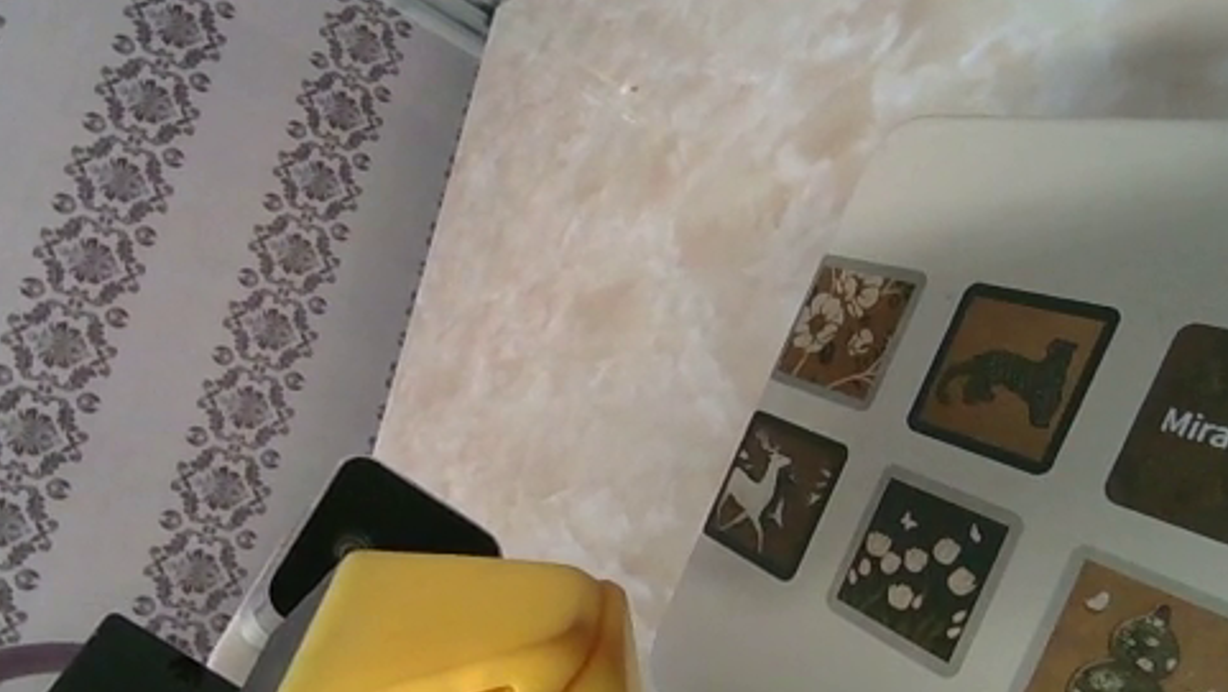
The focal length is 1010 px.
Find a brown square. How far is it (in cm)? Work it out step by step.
Position in the image: (1019, 356)
Edge pixels: (976, 451), (1045, 297)
Size in the image = sqrt((1045 - 976)^2 + (451 - 297)^2) = 169 px
Physical size ≈ 3.8 cm
Distance = focal length * physical size / size in the image = 1010 * 3.8 / 169 = 22.7 cm
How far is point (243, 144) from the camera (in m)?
0.728
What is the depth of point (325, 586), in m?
0.130
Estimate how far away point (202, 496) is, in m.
0.700
